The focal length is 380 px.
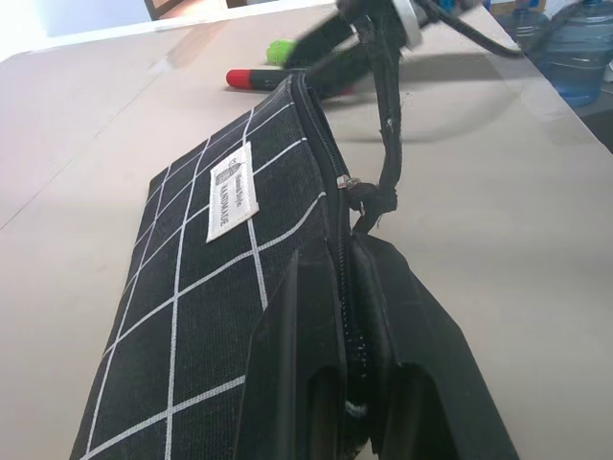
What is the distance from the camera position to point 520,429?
0.442ft

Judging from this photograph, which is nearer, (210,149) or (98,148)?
(210,149)

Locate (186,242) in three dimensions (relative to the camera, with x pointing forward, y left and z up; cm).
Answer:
(17.3, 5.5, -0.5)

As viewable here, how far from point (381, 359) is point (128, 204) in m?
0.280

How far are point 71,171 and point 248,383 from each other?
375 millimetres

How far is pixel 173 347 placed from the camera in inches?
5.41

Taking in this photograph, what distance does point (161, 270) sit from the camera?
0.178 meters

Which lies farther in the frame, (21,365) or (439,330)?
(21,365)

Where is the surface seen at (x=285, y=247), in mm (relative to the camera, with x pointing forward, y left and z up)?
(120, 7, -5)

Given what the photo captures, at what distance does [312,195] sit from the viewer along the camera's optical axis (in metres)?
0.118

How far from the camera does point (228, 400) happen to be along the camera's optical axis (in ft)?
0.347

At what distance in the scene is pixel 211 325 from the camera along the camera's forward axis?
0.129m

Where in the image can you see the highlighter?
[279, 51]

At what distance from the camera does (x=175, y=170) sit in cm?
25.1

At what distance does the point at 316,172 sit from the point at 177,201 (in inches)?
4.69

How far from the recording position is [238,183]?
0.168 meters

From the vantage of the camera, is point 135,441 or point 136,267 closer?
point 135,441

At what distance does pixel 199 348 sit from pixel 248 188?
67 mm
